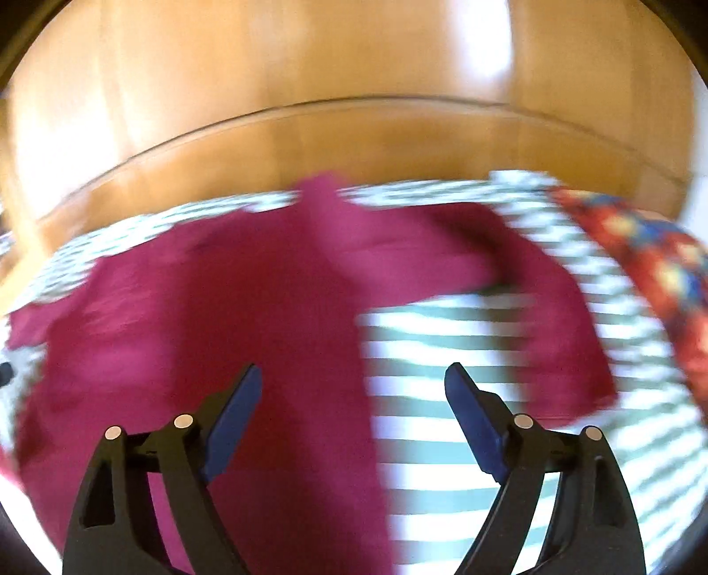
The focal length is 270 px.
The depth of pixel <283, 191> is 0.482 m.
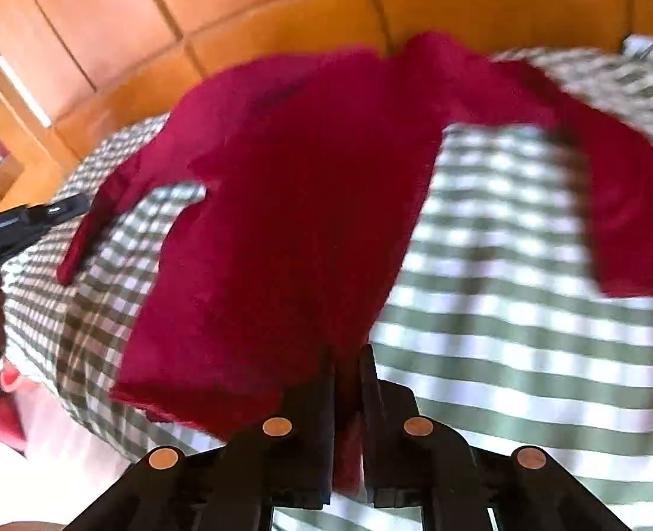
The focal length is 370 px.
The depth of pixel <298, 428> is 0.081 m.
